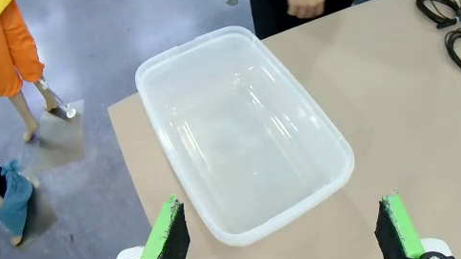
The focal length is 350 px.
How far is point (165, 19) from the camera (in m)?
2.08
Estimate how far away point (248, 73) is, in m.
0.62
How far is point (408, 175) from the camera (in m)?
0.56
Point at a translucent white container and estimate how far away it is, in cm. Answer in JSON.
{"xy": [257, 155], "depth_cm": 56.3}
